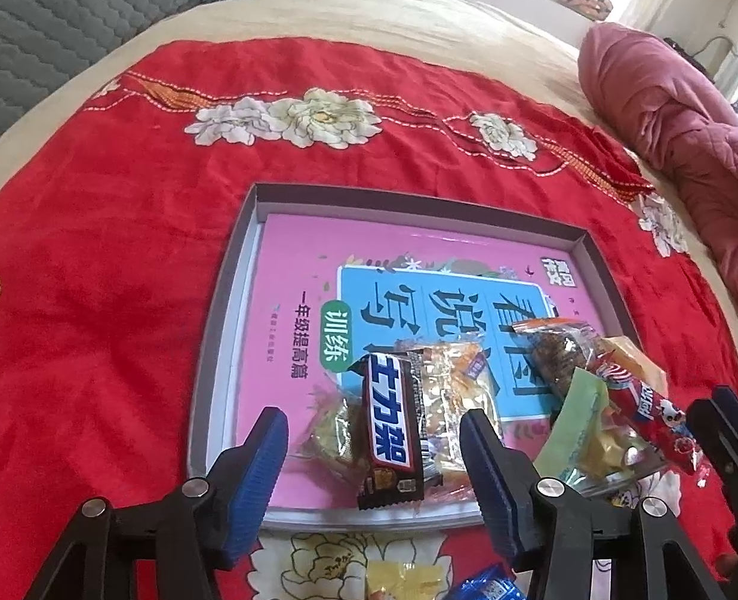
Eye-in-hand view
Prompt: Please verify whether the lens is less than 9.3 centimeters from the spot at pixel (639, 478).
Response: Nope

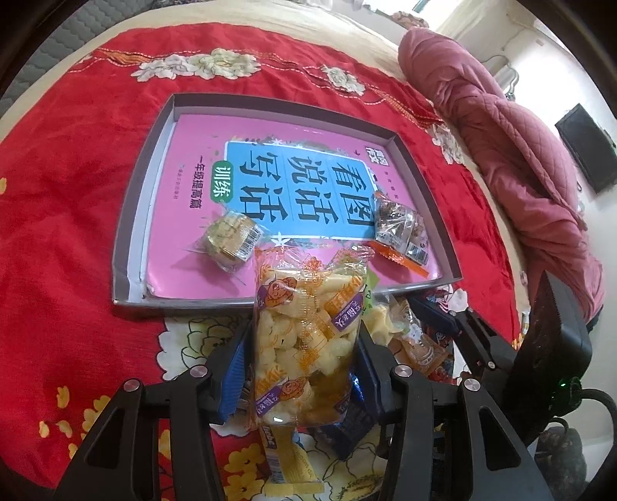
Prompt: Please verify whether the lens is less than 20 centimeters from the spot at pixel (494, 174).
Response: Nope

